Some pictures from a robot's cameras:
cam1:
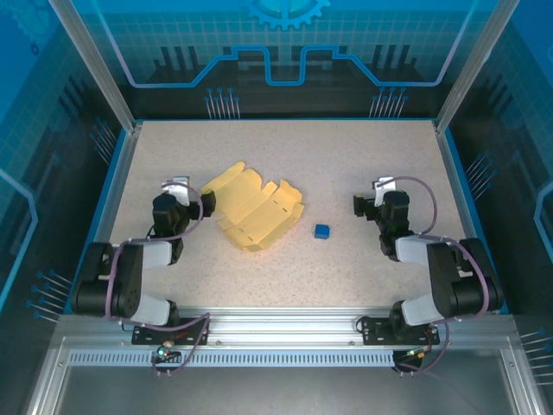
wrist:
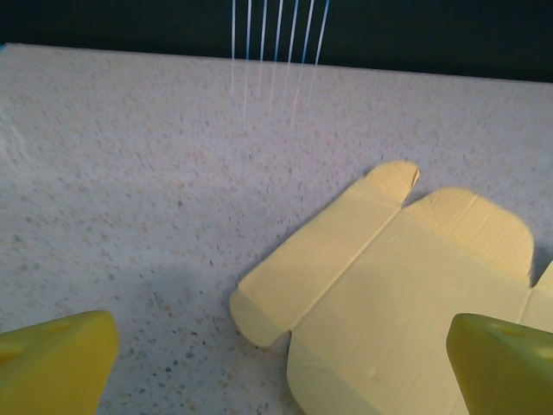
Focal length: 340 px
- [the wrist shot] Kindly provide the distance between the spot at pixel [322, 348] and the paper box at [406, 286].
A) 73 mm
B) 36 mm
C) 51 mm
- A)
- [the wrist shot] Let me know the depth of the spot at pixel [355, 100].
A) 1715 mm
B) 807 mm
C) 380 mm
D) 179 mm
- C)
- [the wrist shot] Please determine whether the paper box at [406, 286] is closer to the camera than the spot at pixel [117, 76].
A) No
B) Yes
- B)
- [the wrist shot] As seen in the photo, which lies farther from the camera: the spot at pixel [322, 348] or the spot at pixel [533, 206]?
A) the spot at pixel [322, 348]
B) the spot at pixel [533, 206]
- B)
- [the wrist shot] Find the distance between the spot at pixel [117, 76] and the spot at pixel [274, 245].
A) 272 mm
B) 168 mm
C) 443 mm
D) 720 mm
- A)
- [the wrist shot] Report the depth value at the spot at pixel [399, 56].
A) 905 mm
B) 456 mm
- B)
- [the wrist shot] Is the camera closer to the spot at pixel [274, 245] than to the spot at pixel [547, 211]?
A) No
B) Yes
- B)
